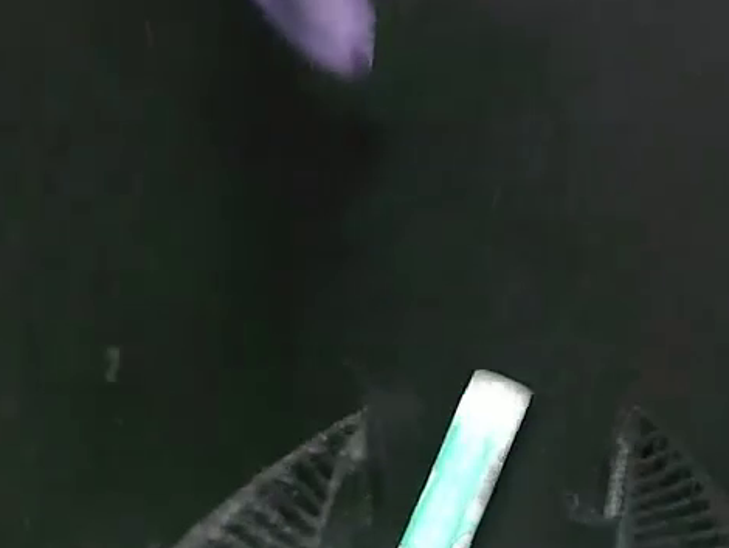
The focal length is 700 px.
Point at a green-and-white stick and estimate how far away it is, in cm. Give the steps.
Location: (449, 506)
Edge pixels: (418, 500), (478, 525)
Apparent size = √((478 − 418)² + (525 − 500)²) = 65 px
Physical size ≈ 2.1 cm
Depth = focal length × physical size / apparent size = 700 × 2.1 / 65 = 22.6 cm
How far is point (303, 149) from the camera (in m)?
0.24
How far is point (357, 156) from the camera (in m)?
0.24
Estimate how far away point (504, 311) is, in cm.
23.8
